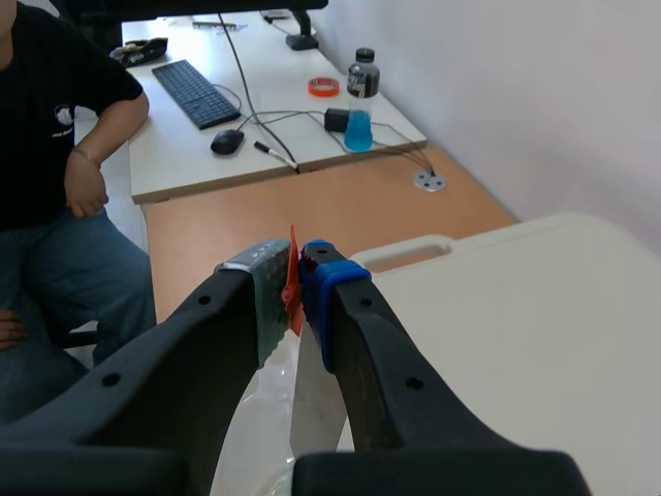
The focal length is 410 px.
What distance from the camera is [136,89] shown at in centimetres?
96.6

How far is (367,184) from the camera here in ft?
2.895

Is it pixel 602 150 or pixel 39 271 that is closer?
pixel 602 150

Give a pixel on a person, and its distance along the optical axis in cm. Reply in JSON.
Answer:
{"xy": [53, 133], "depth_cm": 82.1}

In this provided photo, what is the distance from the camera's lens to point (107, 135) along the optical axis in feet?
2.989

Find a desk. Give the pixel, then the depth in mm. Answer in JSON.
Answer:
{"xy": [291, 56], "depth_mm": 1330}

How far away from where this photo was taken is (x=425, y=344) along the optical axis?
366 millimetres

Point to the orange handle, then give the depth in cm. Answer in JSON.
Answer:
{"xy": [291, 295], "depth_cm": 12.2}

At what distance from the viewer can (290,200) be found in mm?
834

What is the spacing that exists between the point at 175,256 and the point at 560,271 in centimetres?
60.9

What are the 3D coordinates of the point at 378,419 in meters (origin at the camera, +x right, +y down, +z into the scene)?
(0.007, 0.028, 0.065)

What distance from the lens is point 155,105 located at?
1.073 metres

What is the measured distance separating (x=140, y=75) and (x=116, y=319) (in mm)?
727

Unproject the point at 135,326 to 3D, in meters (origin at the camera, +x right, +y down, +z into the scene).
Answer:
(-0.495, 0.197, 0.987)

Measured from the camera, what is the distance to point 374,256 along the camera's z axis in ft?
1.464

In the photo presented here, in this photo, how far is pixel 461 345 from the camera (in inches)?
14.42

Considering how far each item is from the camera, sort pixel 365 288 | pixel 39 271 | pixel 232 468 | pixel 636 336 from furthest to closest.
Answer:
pixel 39 271 → pixel 636 336 → pixel 232 468 → pixel 365 288

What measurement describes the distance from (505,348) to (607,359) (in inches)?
3.60

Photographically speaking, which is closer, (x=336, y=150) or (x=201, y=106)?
(x=336, y=150)

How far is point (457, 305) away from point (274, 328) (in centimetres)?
31.2
